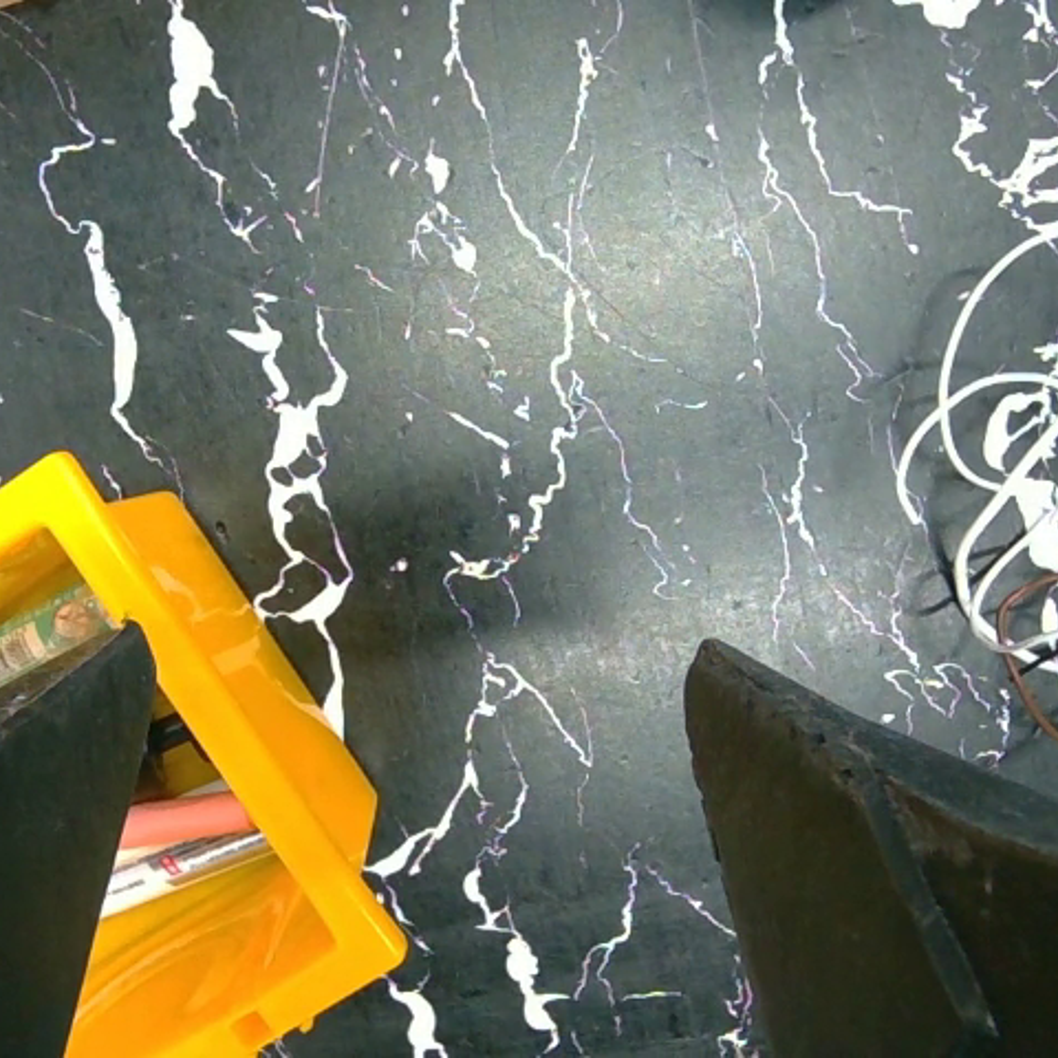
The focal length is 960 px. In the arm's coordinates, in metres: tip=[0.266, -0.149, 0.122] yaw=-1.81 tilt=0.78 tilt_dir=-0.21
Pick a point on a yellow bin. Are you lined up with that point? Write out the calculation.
Yellow bin: at (219, 964)
Going straight down, the gripper lands at: (427, 567)
Error right in the picture: about -0.044 m
Error up in the picture: about -0.082 m
Picture right, in the arm's axes = (cos(yaw), sin(yaw)) = (cos(-1.81), sin(-1.81)) = (-0.237, -0.972)
Picture up, in the arm's axes = (-sin(yaw), cos(yaw)) = (0.972, -0.237)
Move = error right * picture right + error up * picture up = -0.044 * (-0.237, -0.972) + (-0.082) * (0.972, -0.237) = (-0.069, 0.062) m
Target = tip + move = (0.266, -0.149) + (-0.069, 0.062) = (0.197, -0.087) m
Length of the move = sqrt((-0.069)^2 + 0.062^2) = 0.093 m
Lined up (within 0.02 m)? 0.093 >= 0.02, so no
